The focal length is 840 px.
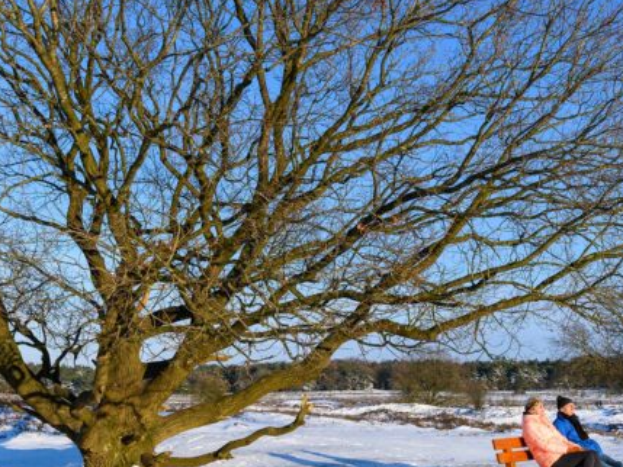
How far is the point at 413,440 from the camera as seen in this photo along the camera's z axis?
18.9m

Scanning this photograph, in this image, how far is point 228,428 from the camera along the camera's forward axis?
71.8 feet

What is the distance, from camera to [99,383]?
475 inches

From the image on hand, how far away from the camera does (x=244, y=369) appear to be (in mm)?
10592

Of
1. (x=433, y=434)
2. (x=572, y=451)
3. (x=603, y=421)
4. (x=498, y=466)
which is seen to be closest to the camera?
(x=572, y=451)

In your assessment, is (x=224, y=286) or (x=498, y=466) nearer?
(x=224, y=286)

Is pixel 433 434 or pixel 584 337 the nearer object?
pixel 584 337

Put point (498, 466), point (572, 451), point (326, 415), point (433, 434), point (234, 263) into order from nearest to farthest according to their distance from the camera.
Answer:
point (572, 451), point (234, 263), point (498, 466), point (433, 434), point (326, 415)

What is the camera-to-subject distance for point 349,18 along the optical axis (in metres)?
10.3

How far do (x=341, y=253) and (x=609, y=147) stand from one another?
3.29 metres

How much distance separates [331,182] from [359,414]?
25932 millimetres

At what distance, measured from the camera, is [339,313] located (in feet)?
33.3

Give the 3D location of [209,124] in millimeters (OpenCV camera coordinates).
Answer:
(-1200, -1305, 10212)

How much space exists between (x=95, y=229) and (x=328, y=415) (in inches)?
761

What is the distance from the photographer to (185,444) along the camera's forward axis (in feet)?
58.8

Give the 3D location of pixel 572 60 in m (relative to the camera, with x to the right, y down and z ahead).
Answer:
(3.15, -2.09, 9.93)

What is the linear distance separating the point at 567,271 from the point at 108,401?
21.6 feet

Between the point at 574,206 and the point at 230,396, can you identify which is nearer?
the point at 574,206

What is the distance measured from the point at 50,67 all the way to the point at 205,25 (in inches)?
77.8

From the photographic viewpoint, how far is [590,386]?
31.7m

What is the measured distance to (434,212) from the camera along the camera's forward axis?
9.95 m

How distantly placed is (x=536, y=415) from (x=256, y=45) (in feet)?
18.2

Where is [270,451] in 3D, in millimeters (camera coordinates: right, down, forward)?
(-749, 4071, 15603)
